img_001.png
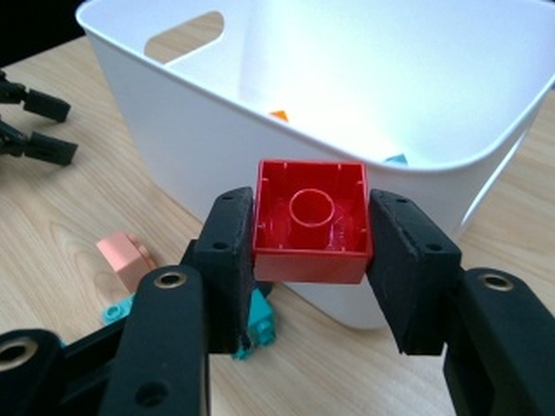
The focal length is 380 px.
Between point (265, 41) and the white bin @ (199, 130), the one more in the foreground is the white bin @ (199, 130).
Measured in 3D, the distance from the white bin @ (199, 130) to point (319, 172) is ten centimetres.
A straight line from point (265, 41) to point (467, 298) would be thirty-four centimetres long.
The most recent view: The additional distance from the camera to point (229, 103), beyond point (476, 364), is nine centimetres.
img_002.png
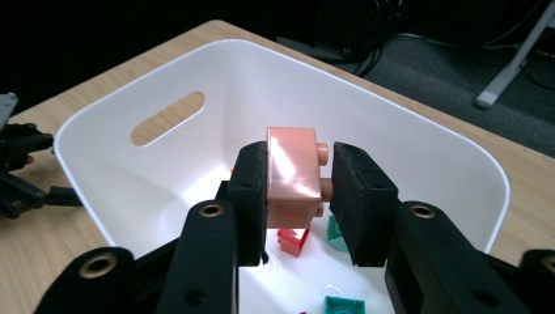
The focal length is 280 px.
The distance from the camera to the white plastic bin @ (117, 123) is twenty-four centimetres.
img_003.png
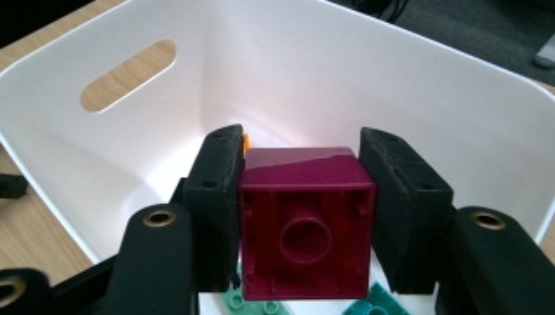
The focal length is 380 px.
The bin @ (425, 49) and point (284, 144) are sixteen centimetres apart.
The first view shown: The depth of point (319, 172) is eleven centimetres.
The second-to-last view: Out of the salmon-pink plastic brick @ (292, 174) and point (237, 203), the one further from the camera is the salmon-pink plastic brick @ (292, 174).
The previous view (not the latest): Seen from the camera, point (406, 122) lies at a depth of twenty centimetres.
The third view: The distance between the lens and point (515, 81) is eighteen centimetres.
